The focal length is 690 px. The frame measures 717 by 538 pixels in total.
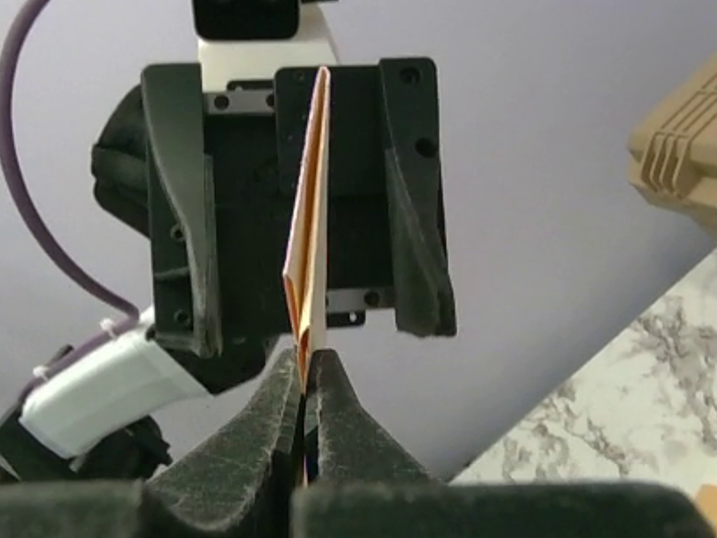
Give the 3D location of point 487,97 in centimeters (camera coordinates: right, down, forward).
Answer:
(14.6, -19.4, 78.3)

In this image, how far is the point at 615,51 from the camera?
777 mm

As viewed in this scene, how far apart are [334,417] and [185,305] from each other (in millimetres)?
156

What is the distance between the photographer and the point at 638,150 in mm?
628

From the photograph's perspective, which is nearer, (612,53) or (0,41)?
(0,41)

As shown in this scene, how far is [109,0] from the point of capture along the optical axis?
2.330ft

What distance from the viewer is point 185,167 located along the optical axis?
22.4cm

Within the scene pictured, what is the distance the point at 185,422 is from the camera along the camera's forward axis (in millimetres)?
882

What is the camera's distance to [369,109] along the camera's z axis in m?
0.264

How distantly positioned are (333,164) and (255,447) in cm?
18.4

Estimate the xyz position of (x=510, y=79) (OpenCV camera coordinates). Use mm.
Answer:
(171, -213, 780)

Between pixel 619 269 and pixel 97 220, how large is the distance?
62.2 centimetres

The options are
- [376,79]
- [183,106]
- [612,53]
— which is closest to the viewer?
[183,106]

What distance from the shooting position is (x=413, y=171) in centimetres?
23.0

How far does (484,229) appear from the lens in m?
0.826

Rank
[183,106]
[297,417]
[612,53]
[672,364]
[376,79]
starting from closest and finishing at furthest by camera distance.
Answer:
[297,417] < [183,106] < [376,79] < [672,364] < [612,53]

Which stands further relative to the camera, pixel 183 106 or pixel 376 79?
pixel 376 79

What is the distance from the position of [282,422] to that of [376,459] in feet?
0.066

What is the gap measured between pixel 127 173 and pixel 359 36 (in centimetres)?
49.0

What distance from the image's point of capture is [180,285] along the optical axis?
0.807 feet

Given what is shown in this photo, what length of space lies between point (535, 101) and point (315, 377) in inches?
28.61

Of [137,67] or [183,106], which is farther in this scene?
[137,67]

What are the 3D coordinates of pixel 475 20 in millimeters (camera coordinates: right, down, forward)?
(128, -273, 760)
